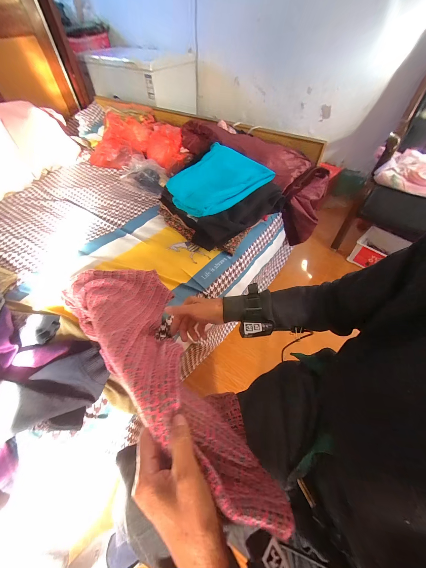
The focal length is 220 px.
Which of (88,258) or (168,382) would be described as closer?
(168,382)

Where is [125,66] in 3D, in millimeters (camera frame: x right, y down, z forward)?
(-567, -1414, 1396)

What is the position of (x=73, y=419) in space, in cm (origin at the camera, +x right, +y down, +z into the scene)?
(-28.3, 27.4, 43.6)

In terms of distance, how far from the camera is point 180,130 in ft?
3.573

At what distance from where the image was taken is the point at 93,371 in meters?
0.467

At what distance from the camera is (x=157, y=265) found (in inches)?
26.96

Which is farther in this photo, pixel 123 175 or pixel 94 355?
pixel 123 175

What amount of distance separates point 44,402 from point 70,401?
0.145ft

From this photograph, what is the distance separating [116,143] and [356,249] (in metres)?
1.428

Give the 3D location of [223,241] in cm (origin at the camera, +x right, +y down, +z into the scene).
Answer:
(3.2, -14.2, 72.7)

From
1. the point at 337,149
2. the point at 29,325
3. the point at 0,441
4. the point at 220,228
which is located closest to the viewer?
the point at 0,441

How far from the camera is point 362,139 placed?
158.5cm

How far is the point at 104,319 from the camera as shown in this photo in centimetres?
46.8

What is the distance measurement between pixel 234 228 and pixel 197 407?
0.546 m

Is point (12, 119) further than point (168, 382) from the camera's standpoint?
Yes

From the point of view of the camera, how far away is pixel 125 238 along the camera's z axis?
78.0 centimetres

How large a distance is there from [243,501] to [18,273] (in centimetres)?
80.9

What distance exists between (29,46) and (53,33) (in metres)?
0.357

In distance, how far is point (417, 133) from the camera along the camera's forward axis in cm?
120.0

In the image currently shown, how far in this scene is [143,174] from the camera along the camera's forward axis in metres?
0.969

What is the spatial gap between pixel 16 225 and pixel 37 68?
1.124 m

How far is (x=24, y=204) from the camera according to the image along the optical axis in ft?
2.994

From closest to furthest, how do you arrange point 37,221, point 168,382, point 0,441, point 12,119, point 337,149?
point 168,382 < point 0,441 < point 37,221 < point 12,119 < point 337,149
